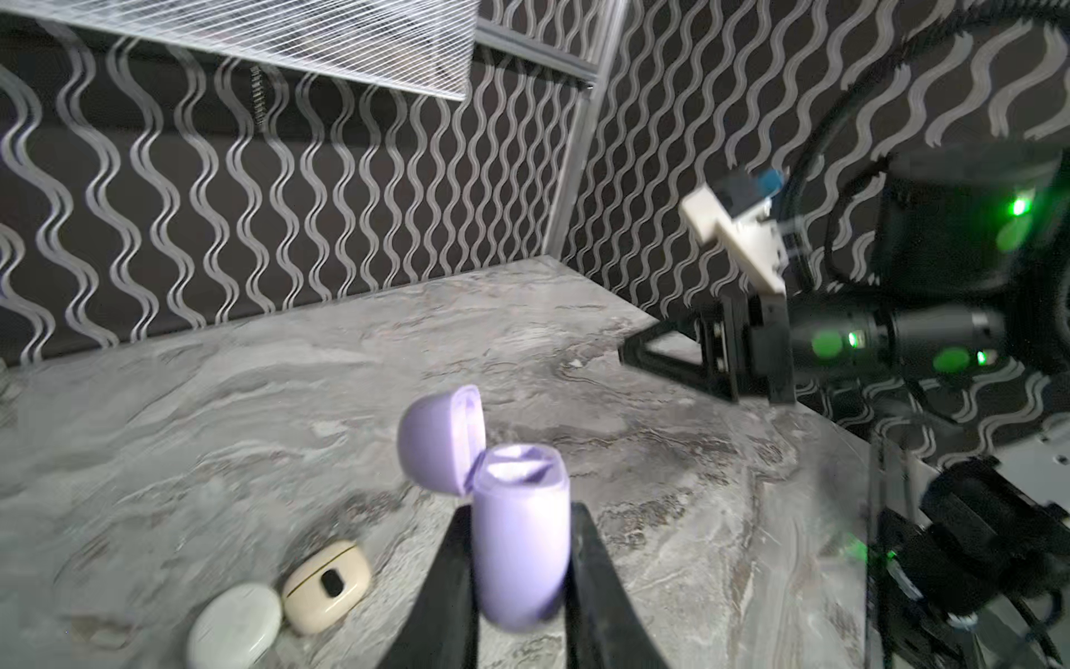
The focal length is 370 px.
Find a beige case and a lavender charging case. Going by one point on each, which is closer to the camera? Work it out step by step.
Beige case: at (329, 583), depth ≈ 26.9 cm
Lavender charging case: at (514, 477), depth ≈ 7.7 cm
Compare the depths: 7.7 < 26.9
Closer to the camera: lavender charging case
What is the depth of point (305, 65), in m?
0.353
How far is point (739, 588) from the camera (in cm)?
36.1
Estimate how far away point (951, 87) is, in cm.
49.5
